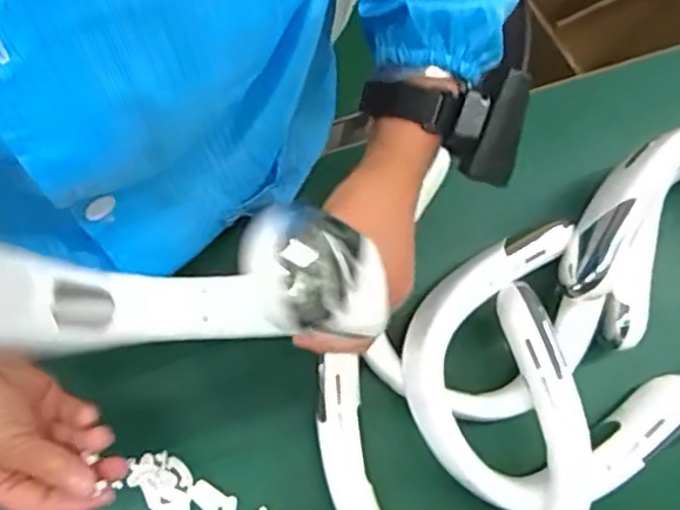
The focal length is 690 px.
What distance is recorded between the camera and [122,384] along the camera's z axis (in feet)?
1.89

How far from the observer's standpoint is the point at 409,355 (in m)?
0.53

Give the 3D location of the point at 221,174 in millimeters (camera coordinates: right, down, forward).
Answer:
(-77, -52, 443)

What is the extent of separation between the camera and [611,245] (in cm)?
53.0

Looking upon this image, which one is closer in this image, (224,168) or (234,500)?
(224,168)

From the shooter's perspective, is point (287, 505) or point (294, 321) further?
point (287, 505)

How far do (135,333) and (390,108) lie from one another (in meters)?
0.22

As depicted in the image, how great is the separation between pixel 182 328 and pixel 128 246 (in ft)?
0.22

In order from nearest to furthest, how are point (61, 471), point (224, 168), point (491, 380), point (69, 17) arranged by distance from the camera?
point (69, 17) < point (61, 471) < point (224, 168) < point (491, 380)

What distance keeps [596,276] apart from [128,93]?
1.248ft

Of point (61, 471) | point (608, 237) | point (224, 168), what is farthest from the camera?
point (608, 237)

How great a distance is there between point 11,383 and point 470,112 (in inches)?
12.65

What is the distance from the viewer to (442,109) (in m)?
0.43

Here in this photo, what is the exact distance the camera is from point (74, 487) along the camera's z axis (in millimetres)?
396

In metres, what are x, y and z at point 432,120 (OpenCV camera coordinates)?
(0.055, -0.082, 0.429)

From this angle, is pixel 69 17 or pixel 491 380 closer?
pixel 69 17

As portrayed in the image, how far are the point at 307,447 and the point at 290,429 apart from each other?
0.02 m

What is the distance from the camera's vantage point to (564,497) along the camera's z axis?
483 millimetres

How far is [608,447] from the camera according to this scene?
0.54 m

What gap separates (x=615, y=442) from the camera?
536 mm

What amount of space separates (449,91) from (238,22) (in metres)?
0.19

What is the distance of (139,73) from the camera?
272mm

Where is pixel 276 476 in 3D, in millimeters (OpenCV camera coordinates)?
(-52, 179, 554)
